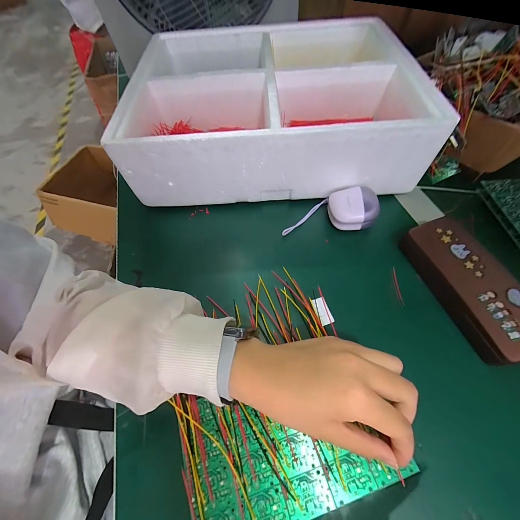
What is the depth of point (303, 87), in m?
0.322
